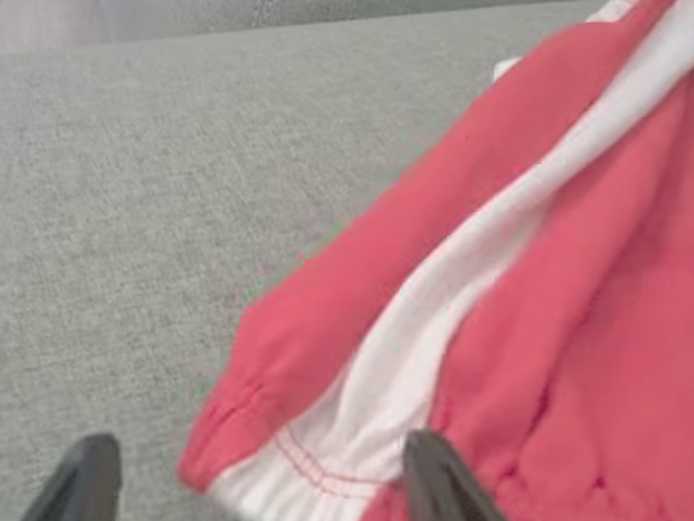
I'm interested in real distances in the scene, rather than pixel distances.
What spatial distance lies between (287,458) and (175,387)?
4.5 centimetres

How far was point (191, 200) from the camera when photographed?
0.639 ft

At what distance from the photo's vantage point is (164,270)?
0.563ft

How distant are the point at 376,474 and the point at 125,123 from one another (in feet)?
0.524

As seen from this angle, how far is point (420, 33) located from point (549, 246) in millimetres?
184

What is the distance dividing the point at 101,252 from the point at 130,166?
4.0 cm

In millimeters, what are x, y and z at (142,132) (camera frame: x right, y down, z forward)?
(-62, -39, 225)

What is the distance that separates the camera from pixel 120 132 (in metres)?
0.224

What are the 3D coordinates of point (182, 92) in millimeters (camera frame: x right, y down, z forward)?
(-55, -56, 251)

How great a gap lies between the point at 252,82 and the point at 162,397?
146 mm

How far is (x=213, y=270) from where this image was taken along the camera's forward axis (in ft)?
0.568

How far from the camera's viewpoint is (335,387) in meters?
0.119

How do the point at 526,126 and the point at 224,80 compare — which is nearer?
the point at 526,126

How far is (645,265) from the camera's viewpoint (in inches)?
6.33

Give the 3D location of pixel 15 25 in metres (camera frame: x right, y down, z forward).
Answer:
(-0.495, -0.350, 1.102)

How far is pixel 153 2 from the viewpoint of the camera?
1.895 ft

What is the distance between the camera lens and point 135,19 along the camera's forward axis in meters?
0.635

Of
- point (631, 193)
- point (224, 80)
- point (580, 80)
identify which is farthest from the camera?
point (224, 80)

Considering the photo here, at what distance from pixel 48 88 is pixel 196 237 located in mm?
107

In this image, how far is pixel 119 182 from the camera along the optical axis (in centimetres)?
20.0

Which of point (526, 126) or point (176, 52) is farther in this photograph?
point (176, 52)

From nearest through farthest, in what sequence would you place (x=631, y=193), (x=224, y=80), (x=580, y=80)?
(x=631, y=193) < (x=580, y=80) < (x=224, y=80)
